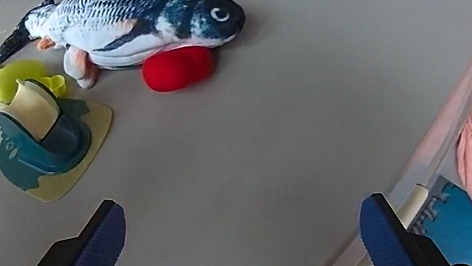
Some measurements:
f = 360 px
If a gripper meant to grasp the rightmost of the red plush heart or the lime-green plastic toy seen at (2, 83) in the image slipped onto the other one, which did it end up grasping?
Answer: the lime-green plastic toy
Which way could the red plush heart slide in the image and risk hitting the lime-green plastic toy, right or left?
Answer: left
